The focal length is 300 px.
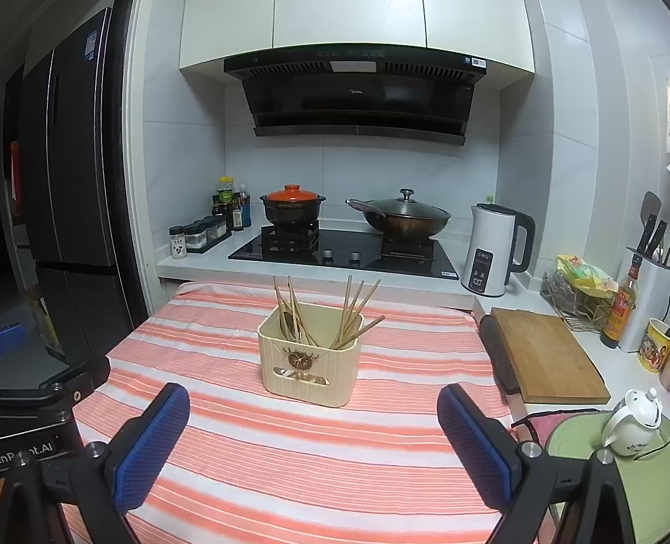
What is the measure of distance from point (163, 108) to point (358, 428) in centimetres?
112.7

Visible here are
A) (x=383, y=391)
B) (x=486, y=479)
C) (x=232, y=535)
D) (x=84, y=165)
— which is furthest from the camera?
(x=84, y=165)

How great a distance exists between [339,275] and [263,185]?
29.34 inches

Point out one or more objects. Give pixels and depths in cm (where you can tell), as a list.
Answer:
- white teapot [633, 420]
- white kettle [494, 249]: 73.7 cm
- orange-lidded pot [293, 208]: 104.4 cm
- wooden cutting board [544, 354]: 49.4 cm

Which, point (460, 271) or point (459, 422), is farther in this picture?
point (460, 271)

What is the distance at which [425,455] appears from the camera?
15.10 inches

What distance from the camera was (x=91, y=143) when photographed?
0.732 meters

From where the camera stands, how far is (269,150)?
1.311m

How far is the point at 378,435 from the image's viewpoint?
1.396 feet

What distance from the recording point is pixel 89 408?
0.386 metres

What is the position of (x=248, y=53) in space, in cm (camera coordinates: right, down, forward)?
(-27.7, -76.7, 81.7)

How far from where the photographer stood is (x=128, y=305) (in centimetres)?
93.9

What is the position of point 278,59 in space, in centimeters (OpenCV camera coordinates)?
(-17.3, -72.2, 82.6)

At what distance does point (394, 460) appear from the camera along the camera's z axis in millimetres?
379

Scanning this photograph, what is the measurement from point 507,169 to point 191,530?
56.29 inches

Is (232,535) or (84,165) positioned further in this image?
(84,165)

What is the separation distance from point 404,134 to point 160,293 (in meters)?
1.150

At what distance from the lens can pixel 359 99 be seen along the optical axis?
102.7 centimetres
